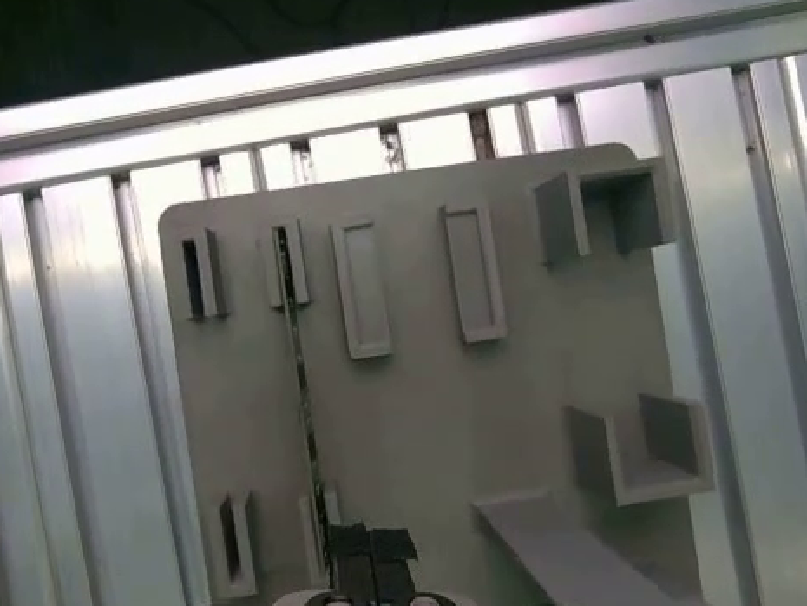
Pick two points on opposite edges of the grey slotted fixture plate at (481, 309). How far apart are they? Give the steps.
Real span: about 20.5 cm
Opposite edges: (190, 444), (668, 378)
Span in pixels = sqrt((668 - 190)^2 + (444 - 378)^2) = 483 px
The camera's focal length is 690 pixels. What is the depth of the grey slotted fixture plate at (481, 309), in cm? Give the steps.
Distance = focal length * real span / span in pixels = 690 * 20.5 / 483 = 29.3 cm
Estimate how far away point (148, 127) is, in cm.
30.5
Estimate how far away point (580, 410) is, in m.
0.278
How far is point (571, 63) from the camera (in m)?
0.305
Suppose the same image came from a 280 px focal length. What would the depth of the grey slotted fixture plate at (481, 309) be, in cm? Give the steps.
Distance = focal length * real span / span in pixels = 280 * 20.5 / 483 = 11.9 cm
